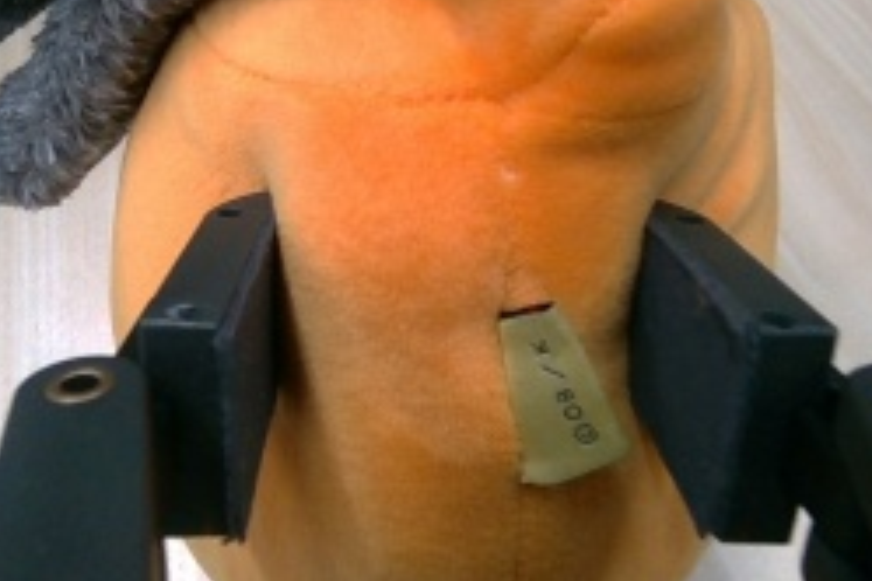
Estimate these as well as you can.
Query: Using screen coordinates where y increases downward, is the dy needed to move a cursor from the small yellow tag near 572,439 to the orange plush toy positive or negative?
Result: negative
Query: I want a half-size crop that includes the small yellow tag near 572,439. Which half do I discard, left or right?
Result: left
Query: To slide the small yellow tag near 572,439 toward the centre of the photo, which side of it should I push, left or right?
Result: right
Query: Turn the image upside down: which of the small yellow tag near 572,439 or the orange plush toy would now appear higher?
Result: the small yellow tag
